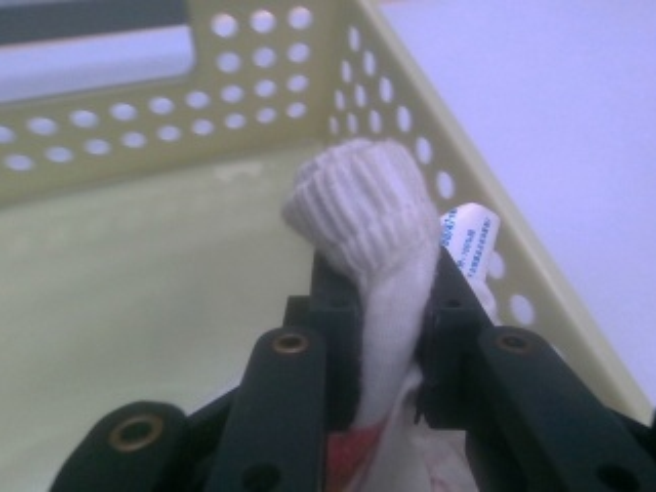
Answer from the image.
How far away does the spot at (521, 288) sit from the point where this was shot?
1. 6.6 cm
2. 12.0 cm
2
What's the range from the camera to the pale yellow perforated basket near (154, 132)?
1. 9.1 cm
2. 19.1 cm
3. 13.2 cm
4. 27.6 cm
2
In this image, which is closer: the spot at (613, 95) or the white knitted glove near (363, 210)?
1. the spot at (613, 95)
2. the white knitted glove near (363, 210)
2
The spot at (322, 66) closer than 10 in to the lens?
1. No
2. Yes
2
